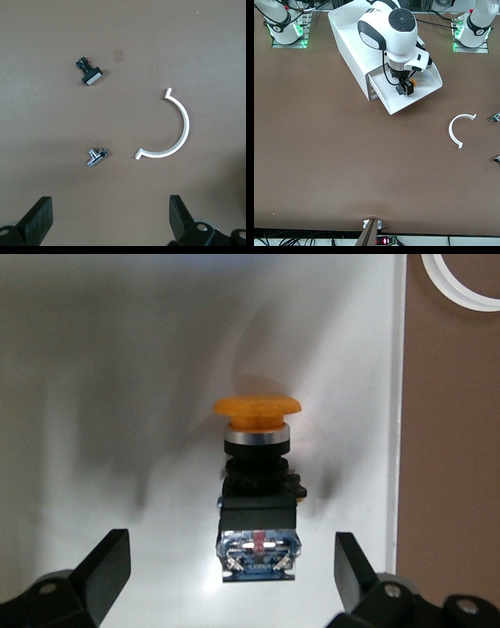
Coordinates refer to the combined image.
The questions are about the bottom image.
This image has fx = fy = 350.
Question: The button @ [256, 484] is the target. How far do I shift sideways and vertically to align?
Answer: Right 0.010 meters, up 0.031 meters

